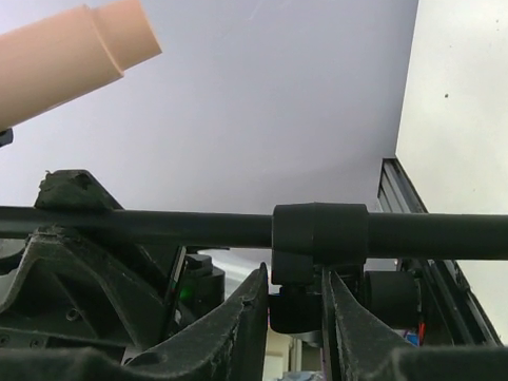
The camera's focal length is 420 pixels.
Question: 20 centimeters forward along the gripper axis — would that still leave it short of the beige-pink toy microphone at 30,70? Yes or no?
Answer: no

Question: In which lateral direction, left or right, does the beige-pink toy microphone at 30,70 sit relative to the gripper?
Answer: left

